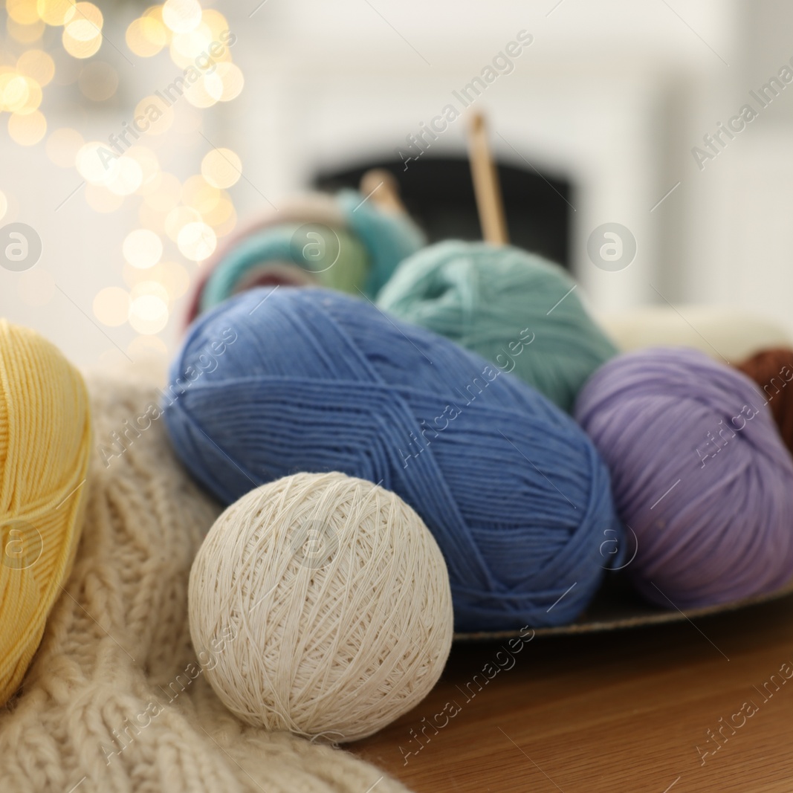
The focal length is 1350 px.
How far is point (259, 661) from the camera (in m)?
0.359
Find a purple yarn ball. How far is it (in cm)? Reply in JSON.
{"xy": [697, 478], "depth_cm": 42.9}
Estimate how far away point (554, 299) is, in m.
0.471
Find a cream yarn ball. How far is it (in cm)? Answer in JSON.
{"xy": [321, 606], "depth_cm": 35.7}
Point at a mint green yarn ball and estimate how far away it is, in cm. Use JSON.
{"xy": [503, 311], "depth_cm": 45.9}
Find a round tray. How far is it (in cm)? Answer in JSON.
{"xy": [639, 612], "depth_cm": 44.5}
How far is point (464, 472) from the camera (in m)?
0.407
